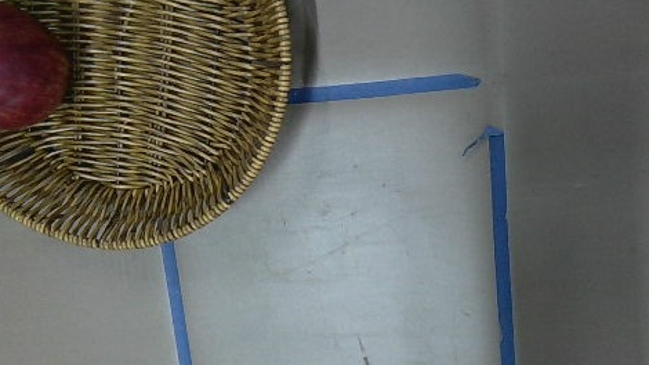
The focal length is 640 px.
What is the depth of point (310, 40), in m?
0.417
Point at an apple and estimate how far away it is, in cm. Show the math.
Position in the image: (8, 64)
Endpoints: (9, 4), (9, 129)
Size in the image = 129 - 4 = 125 px
Physical size: about 7.4 cm
Depth = focal length * physical size / size in the image = 640 * 7.4 / 125 = 37.9 cm
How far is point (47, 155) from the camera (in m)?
0.443
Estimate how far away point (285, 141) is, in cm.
43.2
